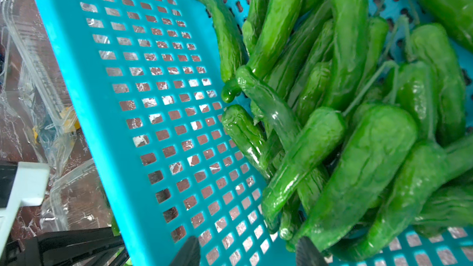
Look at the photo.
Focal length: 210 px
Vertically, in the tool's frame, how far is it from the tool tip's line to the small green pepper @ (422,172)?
29 mm up.
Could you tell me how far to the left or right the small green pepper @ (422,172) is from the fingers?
75 mm right.
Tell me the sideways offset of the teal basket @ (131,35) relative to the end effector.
80 mm left.
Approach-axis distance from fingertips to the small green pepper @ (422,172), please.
12 mm.
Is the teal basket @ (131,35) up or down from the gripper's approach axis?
Up.
